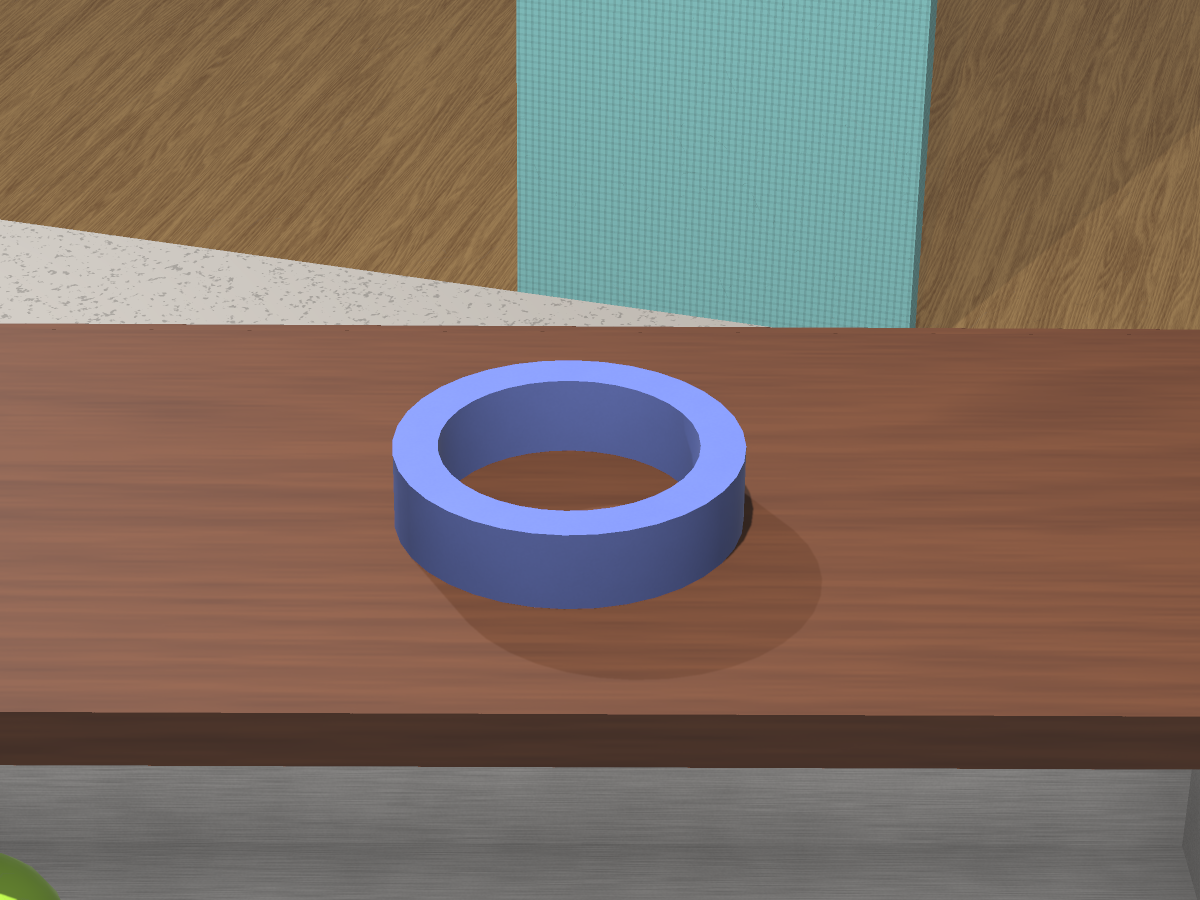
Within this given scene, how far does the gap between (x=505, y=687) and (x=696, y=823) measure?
0.15 m

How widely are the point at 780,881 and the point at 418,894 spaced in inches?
4.34

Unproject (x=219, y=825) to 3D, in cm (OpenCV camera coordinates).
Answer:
(-11.7, 11.6, 94.9)

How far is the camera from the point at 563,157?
3544 mm

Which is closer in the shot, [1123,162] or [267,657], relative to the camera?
[267,657]

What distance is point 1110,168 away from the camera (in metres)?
4.03

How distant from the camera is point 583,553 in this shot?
2.779 ft

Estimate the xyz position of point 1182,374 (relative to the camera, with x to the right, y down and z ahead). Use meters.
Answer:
(0.185, -0.024, 0.979)

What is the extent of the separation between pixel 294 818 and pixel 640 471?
0.15 m

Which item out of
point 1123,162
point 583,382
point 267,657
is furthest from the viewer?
point 1123,162

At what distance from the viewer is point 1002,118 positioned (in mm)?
4166

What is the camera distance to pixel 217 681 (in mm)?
823

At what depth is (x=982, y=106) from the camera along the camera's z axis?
4.20 meters

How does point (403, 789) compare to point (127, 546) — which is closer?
point (127, 546)

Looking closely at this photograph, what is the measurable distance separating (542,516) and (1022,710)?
0.468ft

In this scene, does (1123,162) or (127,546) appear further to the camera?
(1123,162)

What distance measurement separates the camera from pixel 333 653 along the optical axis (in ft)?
2.74

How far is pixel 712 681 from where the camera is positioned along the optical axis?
0.82 metres

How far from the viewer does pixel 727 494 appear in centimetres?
86.9

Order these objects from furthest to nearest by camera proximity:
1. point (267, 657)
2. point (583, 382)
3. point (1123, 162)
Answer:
point (1123, 162) → point (583, 382) → point (267, 657)

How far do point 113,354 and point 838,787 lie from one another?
268mm

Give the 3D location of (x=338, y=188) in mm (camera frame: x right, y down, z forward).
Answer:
(-336, -336, 3952)

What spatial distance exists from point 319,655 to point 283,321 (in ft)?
3.29
